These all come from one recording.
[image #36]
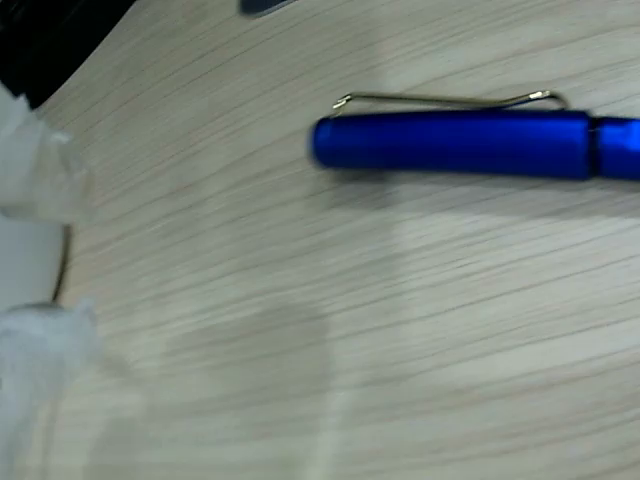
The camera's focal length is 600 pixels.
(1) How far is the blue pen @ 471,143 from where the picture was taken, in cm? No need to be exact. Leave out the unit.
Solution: 12
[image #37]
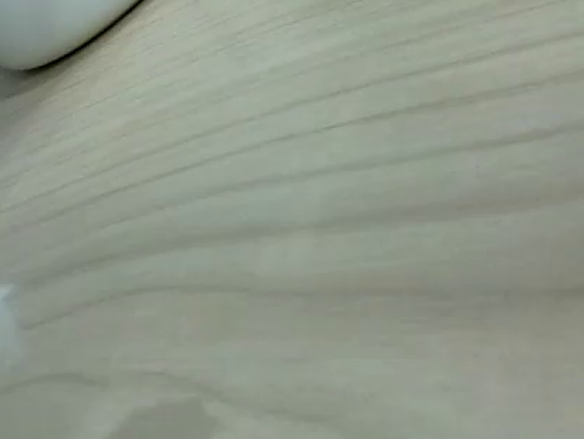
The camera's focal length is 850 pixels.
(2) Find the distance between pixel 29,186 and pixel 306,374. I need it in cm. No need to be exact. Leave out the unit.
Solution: 10
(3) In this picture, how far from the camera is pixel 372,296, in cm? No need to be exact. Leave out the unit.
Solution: 9
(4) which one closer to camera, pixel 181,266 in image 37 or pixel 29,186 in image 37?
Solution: pixel 181,266 in image 37
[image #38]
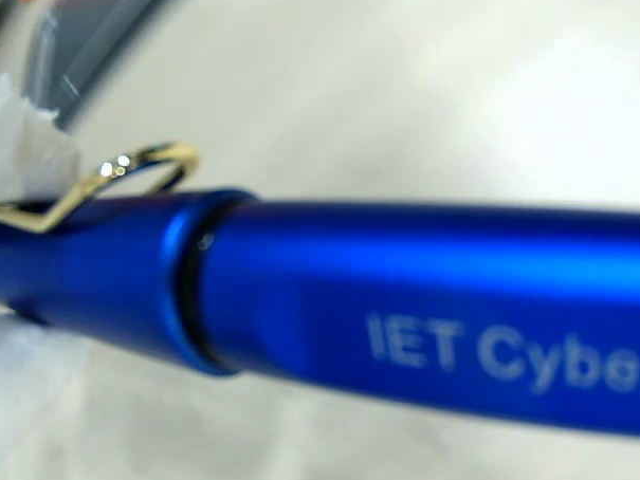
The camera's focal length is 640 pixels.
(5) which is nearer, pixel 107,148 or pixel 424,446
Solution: pixel 424,446
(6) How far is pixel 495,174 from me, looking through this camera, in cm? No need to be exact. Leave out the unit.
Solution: 7
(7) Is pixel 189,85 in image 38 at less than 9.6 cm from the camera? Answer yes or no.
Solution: No
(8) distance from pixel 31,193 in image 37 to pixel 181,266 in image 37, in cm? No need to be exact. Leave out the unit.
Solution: 6
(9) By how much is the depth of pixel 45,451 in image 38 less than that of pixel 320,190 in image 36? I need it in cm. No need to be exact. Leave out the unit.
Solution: 3
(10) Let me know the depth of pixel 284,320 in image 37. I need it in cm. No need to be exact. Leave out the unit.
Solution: 10
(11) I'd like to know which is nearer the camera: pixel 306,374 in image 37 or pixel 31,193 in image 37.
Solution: pixel 306,374 in image 37
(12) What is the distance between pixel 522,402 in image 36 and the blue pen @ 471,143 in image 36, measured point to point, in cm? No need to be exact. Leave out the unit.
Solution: 5
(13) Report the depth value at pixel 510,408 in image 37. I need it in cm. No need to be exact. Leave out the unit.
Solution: 7
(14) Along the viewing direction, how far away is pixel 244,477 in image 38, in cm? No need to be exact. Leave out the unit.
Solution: 8
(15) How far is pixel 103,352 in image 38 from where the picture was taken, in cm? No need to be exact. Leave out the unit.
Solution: 11
